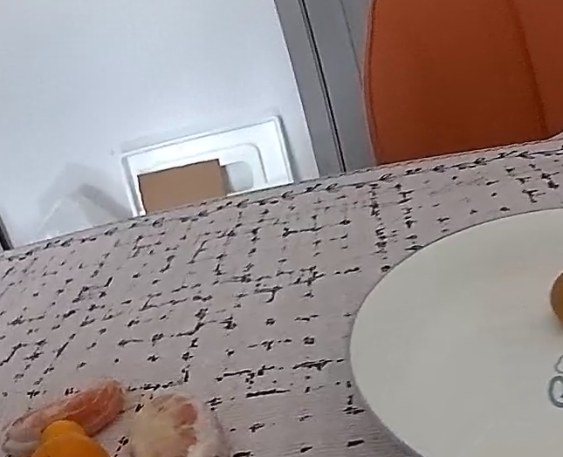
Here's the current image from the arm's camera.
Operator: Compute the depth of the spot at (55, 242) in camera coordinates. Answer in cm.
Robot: About 60.1 centimetres from the camera.
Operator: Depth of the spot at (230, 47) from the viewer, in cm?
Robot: Its depth is about 171.1 centimetres.
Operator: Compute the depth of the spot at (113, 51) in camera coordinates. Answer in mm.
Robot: I'd estimate 1731 millimetres.
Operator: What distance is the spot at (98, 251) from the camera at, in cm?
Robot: I'd say 53.9 centimetres.
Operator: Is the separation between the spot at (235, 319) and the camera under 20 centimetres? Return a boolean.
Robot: false
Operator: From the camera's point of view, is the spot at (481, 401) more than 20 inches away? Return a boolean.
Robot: false
